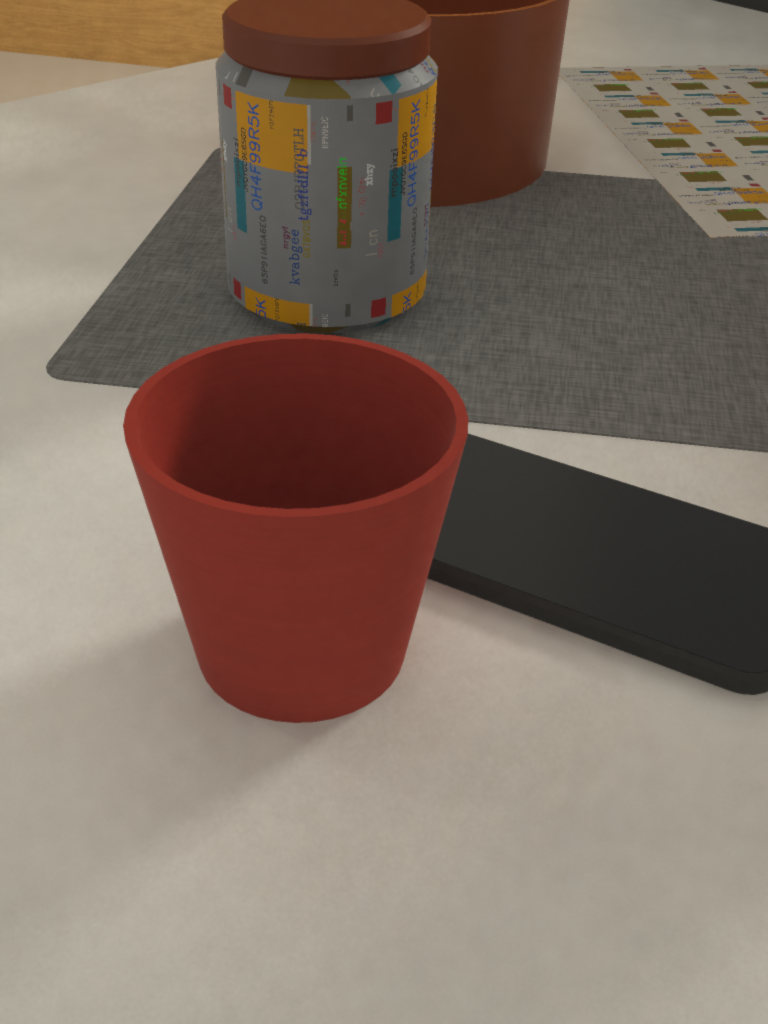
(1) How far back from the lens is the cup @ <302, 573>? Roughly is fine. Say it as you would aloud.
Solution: twenty-seven centimetres
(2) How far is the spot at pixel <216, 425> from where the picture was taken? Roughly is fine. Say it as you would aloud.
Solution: thirty-two centimetres
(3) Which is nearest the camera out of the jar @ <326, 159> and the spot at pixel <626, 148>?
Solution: the jar @ <326, 159>
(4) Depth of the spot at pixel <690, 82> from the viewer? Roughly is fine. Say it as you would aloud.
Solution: eighty centimetres
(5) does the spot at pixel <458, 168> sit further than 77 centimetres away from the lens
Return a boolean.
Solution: false
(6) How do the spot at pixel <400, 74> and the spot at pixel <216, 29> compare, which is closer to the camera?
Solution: the spot at pixel <400, 74>
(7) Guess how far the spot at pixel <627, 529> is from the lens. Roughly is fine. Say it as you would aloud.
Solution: thirty-seven centimetres
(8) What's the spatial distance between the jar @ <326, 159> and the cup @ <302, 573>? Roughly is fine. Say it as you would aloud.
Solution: twenty-three centimetres
